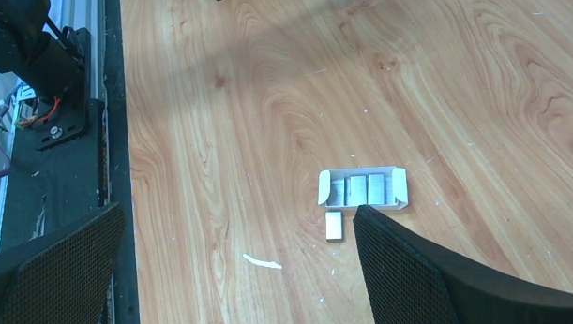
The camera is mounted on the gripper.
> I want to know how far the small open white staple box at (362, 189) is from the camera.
Its depth is about 32.2 cm.
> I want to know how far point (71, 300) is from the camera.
Its depth is about 10.3 cm.
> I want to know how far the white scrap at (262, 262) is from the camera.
Its depth is about 31.9 cm.
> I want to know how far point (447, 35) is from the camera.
Its depth is about 38.8 cm.
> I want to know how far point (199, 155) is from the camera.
Its depth is about 39.0 cm.
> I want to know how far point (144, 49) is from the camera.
Its depth is about 50.1 cm.
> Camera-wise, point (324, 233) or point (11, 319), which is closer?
Point (11, 319) is nearer the lens.
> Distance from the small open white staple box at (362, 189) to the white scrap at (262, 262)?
Roughly 9.8 cm.
